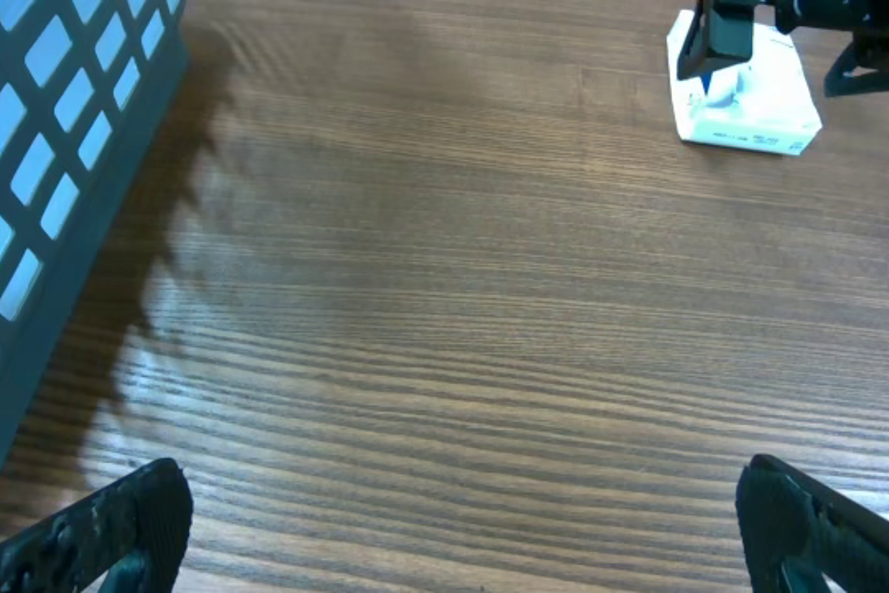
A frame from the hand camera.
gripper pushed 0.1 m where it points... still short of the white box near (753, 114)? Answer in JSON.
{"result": true}

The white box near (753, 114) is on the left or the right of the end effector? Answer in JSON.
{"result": "right"}

